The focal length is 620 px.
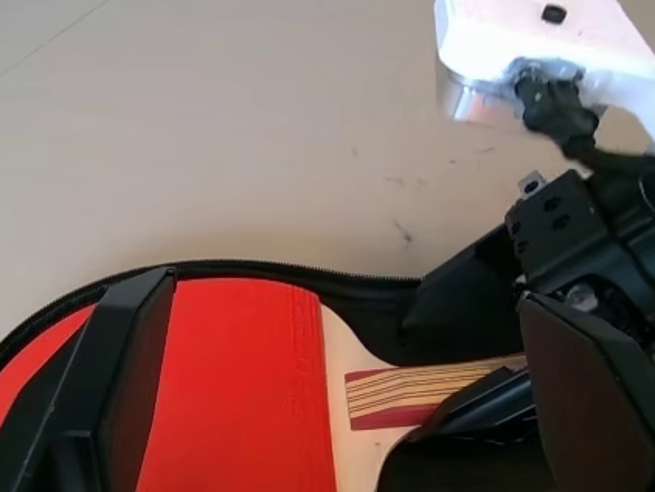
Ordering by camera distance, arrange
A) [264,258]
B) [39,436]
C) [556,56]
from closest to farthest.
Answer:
1. [39,436]
2. [556,56]
3. [264,258]

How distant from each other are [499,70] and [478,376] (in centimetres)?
12.8

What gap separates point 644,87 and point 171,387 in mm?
195

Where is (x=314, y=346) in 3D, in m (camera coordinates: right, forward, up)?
(-0.006, 0.258, -0.043)

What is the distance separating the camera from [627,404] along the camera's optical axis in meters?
0.089

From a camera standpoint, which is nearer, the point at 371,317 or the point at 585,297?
the point at 585,297

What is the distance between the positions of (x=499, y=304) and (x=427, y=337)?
0.110ft

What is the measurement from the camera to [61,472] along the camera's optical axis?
76 millimetres

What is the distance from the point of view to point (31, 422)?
3.02 inches

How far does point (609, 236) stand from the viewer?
0.186m

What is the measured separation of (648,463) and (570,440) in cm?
2.1

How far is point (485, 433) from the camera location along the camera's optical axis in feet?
0.747

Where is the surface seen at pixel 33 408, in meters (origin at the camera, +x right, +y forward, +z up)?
(-0.040, 0.079, -0.022)

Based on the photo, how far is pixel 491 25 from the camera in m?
0.146

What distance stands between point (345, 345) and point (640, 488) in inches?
7.12

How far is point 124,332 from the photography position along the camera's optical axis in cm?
9.5

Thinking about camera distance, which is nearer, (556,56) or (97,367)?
(97,367)

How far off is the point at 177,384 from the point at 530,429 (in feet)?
0.454

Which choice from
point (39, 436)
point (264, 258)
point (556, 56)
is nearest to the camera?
point (39, 436)

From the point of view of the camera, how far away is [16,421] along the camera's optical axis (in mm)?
77

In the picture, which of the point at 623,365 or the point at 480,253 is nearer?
the point at 623,365

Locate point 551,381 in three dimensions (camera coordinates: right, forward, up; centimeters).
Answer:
(4.1, 11.3, -2.5)

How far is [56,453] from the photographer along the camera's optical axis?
0.075 metres
